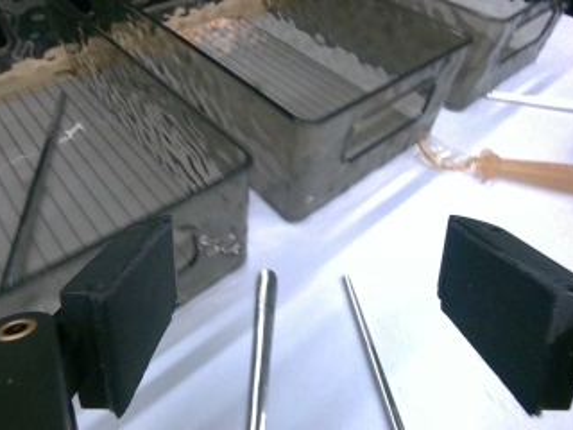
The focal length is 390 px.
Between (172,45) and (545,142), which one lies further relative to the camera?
(545,142)

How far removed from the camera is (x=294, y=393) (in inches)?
7.10

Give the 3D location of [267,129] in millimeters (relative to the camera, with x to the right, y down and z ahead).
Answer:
(-10, -45, 206)

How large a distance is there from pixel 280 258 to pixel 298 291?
2.3 cm

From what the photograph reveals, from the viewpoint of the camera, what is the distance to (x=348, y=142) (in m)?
0.220

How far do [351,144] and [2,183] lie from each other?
0.733ft

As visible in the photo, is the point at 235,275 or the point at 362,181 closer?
the point at 235,275

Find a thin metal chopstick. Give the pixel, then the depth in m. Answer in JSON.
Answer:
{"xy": [369, 350], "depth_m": 0.195}

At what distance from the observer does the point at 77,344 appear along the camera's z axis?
6.6 cm

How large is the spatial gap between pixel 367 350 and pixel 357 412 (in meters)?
0.030

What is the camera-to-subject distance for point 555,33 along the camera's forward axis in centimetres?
43.7

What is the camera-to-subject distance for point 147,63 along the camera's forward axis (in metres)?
0.281

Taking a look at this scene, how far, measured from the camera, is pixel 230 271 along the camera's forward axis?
8.40 inches

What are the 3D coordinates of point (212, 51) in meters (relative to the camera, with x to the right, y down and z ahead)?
(-0.071, -0.156, 0.368)

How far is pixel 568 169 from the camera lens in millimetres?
271

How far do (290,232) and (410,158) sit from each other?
114mm

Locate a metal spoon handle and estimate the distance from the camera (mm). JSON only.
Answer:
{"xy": [260, 346], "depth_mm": 193}

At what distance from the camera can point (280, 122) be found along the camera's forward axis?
0.194 metres
